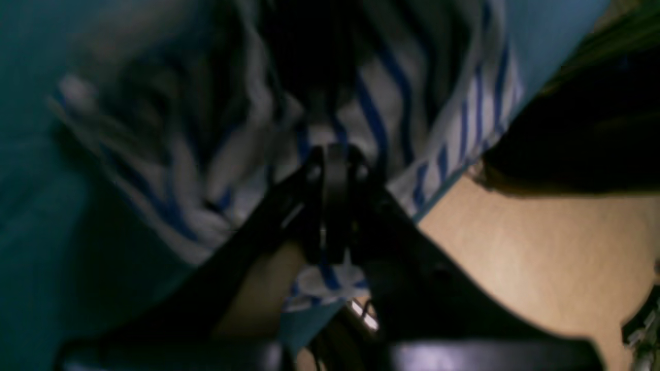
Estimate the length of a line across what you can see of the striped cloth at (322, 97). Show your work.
True size ~ 27.8 cm
Edges: (91, 150), (514, 55)
Size in the image = sqrt((514 - 91)**2 + (150 - 55)**2) = 434 px
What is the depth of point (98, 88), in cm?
14.9
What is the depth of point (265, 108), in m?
0.162
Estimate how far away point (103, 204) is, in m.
0.151
